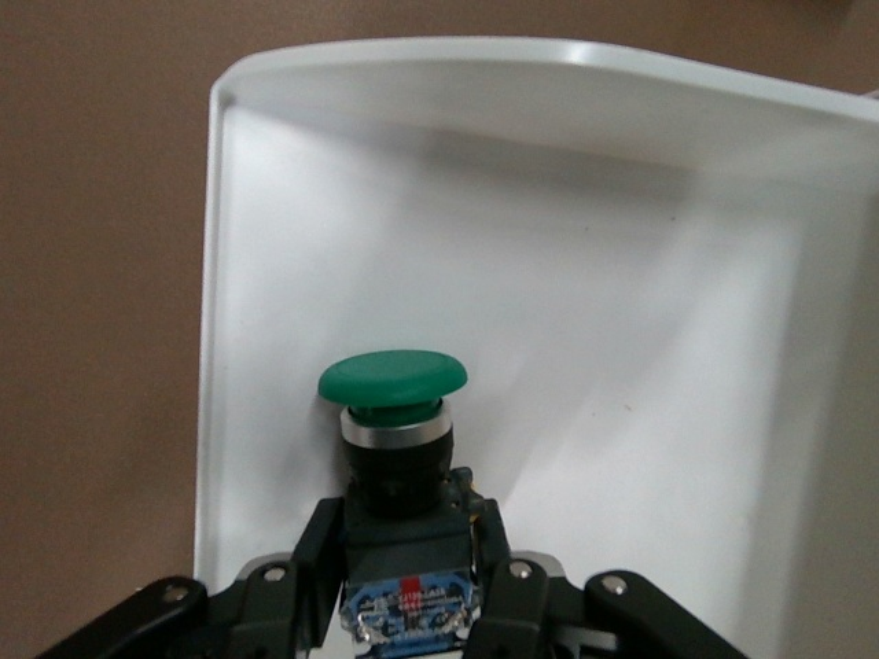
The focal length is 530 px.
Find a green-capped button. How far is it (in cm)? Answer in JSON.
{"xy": [392, 387], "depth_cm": 13.1}
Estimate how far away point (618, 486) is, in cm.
18.5
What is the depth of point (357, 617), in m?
0.133
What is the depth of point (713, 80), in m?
0.107
